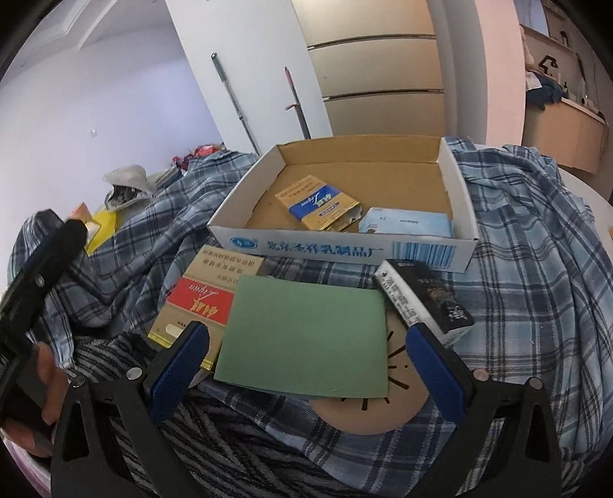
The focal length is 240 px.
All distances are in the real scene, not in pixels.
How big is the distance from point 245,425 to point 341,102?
1.06m

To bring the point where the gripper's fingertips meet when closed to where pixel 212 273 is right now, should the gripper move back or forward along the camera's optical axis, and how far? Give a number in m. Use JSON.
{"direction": "forward", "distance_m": 0.032}

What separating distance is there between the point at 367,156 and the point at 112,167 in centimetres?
279.9

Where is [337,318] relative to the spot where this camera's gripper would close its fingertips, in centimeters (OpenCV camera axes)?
(1.8, 0.1, 0.7)

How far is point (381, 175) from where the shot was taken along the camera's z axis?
27.3 cm

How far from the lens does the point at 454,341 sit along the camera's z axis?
12.2 centimetres

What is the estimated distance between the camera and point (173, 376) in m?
0.07

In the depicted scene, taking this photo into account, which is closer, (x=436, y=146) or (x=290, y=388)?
(x=290, y=388)

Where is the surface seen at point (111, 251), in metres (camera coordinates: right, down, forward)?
(-0.278, -0.006, 0.253)

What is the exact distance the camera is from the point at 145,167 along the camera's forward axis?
2.20 meters

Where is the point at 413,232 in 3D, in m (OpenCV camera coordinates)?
(0.083, -0.018, 0.168)

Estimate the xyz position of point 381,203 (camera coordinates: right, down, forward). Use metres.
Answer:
(0.081, -0.056, 0.239)

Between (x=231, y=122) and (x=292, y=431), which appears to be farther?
(x=231, y=122)

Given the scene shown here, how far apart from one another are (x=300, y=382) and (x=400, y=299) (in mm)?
74

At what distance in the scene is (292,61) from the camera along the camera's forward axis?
108.7cm

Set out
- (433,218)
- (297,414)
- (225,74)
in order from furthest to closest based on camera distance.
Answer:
1. (225,74)
2. (433,218)
3. (297,414)

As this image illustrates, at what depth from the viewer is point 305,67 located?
3.622ft

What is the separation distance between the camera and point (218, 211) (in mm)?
234

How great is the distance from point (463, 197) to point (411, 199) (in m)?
0.07

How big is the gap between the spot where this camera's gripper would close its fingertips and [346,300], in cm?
3.0

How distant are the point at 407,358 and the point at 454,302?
0.05m

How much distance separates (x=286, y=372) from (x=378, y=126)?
3.401ft

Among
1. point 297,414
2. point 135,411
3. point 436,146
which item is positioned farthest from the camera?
point 436,146

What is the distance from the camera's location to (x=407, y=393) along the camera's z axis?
10.6 cm

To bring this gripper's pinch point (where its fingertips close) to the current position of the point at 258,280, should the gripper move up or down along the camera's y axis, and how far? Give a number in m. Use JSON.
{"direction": "up", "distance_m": 0.021}

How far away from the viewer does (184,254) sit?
24.7 centimetres

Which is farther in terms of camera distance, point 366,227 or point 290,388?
point 366,227
